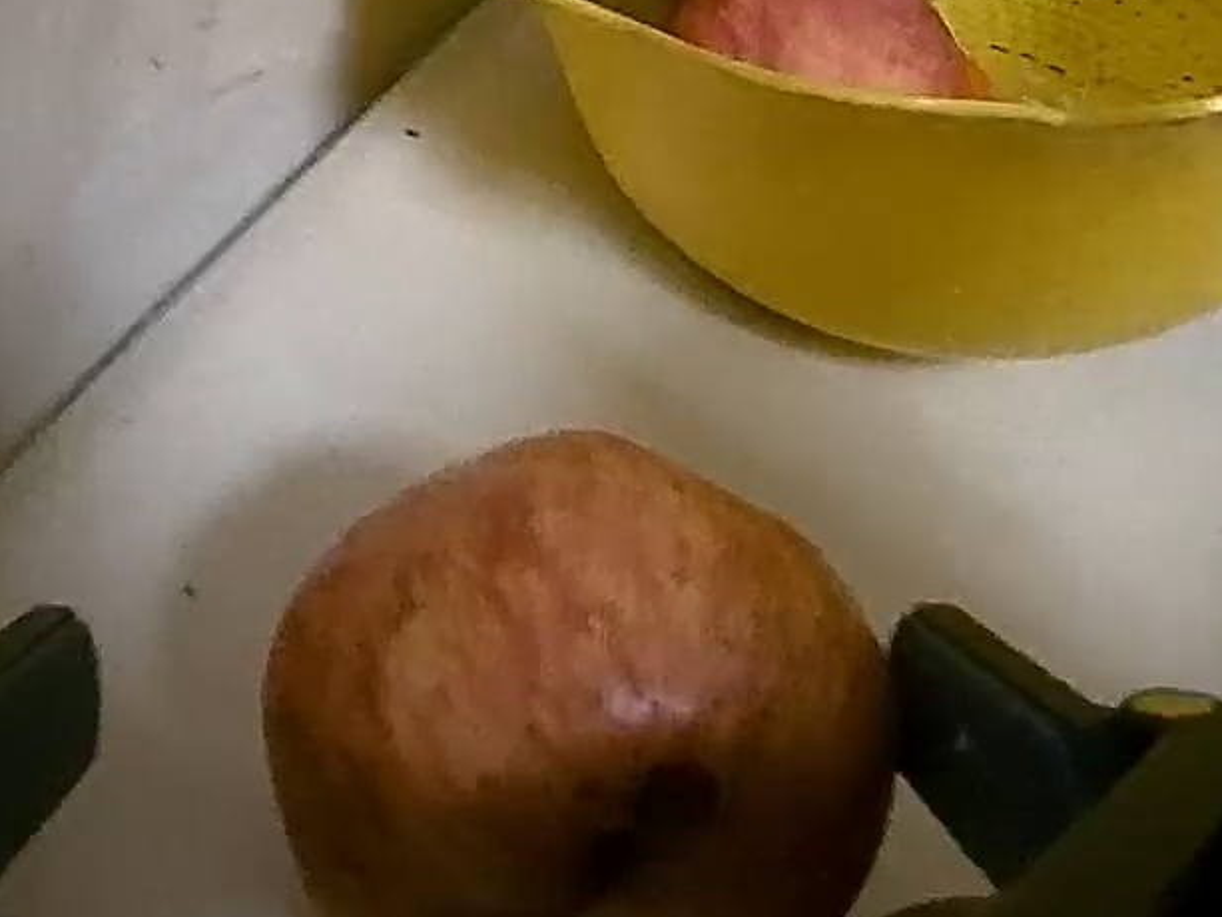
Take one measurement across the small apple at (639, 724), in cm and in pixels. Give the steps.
True size ≈ 6.1 cm
Edge pixels: (266, 731), (888, 720)
Apparent size = sqrt((888 - 266)^2 + (731 - 720)^2) = 622 px
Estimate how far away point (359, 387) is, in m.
0.232
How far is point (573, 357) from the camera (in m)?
0.253
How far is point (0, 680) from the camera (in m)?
0.124
